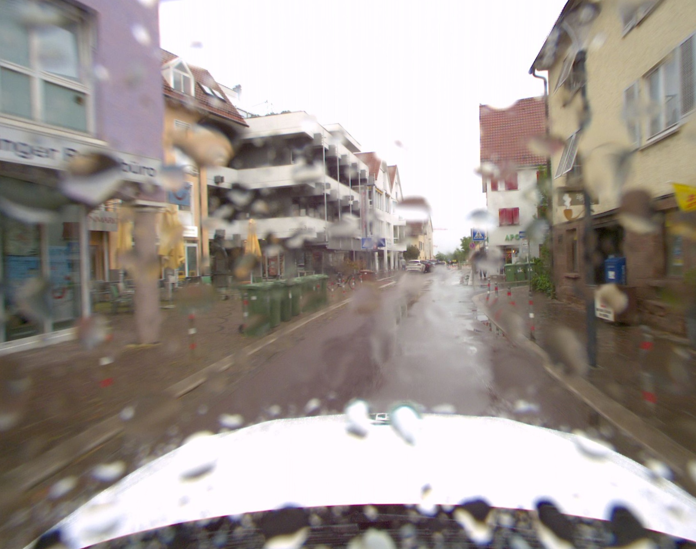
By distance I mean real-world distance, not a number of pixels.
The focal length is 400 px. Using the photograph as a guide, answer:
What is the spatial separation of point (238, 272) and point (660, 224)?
88.8ft

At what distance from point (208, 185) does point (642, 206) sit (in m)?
24.5

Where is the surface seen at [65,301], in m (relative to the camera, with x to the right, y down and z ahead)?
(-5.71, 0.53, 8.63)

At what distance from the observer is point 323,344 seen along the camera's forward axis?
760 centimetres

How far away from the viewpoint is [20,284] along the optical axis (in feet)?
24.5

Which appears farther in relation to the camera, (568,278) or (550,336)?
(568,278)

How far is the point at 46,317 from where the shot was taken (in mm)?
7938

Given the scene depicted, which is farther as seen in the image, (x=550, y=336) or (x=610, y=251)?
(x=610, y=251)

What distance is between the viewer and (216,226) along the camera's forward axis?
27055 mm

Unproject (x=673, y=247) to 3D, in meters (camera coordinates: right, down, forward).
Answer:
(6.42, -0.53, 7.27)

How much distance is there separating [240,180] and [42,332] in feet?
71.8

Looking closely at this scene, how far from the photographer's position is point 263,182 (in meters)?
27.8

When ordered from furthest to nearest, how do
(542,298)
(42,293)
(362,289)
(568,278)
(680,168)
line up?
(362,289) → (542,298) → (568,278) → (42,293) → (680,168)

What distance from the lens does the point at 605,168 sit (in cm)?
934

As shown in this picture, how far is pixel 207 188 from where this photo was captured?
93.2ft

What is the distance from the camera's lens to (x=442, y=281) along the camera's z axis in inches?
1123

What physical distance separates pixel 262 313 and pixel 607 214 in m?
8.61

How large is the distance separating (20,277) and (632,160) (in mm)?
12189

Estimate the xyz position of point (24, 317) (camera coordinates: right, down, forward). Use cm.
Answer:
(-664, 87, 885)

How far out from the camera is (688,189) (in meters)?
5.92

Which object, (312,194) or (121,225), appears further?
(312,194)

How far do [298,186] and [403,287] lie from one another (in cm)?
1133

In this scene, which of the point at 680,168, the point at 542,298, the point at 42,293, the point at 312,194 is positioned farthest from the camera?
the point at 312,194
